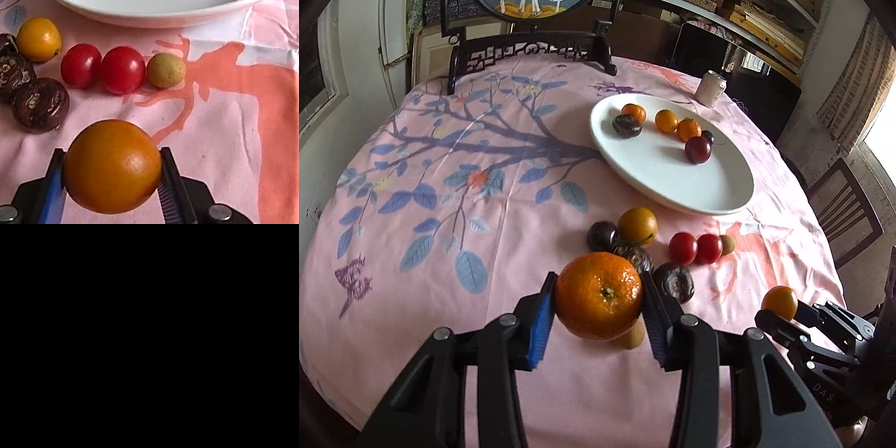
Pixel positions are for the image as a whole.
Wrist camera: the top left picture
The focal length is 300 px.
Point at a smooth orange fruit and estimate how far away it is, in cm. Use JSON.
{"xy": [112, 166], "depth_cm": 9.9}
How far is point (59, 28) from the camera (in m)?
0.263
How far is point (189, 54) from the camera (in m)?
0.216
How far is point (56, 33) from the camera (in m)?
0.231
